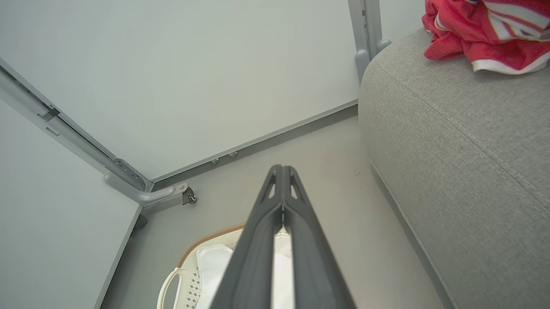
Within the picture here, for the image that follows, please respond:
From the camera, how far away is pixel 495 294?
7.16 inches

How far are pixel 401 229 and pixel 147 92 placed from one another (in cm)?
80.0

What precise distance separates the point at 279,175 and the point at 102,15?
714 mm

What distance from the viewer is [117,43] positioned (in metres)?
0.56

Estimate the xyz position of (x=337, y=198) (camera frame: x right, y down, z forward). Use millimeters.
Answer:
(175, 124, 579)

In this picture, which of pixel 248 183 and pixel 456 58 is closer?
pixel 456 58

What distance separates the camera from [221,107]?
2.336 ft

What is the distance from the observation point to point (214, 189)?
2.704ft

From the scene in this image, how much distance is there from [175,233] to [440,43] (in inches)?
33.68

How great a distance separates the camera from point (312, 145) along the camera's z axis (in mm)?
766

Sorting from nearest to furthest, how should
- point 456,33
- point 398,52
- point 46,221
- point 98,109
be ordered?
point 456,33
point 398,52
point 46,221
point 98,109

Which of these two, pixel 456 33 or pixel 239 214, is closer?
pixel 456 33

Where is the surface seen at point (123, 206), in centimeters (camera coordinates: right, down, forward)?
(-53.9, 18.7, 74.3)

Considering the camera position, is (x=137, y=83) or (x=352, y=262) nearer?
(x=352, y=262)

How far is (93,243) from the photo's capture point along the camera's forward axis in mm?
609

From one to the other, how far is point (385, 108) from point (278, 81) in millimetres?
409

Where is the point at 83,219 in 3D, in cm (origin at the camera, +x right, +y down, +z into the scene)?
(-57.1, 19.4, 60.8)

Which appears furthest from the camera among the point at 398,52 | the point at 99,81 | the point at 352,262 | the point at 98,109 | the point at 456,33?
the point at 98,109

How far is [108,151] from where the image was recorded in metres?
0.79

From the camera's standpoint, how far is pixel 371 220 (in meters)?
0.50

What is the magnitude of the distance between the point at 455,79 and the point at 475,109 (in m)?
0.05

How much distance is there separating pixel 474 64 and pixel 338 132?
1.763 feet

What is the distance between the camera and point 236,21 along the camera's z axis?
0.56 metres
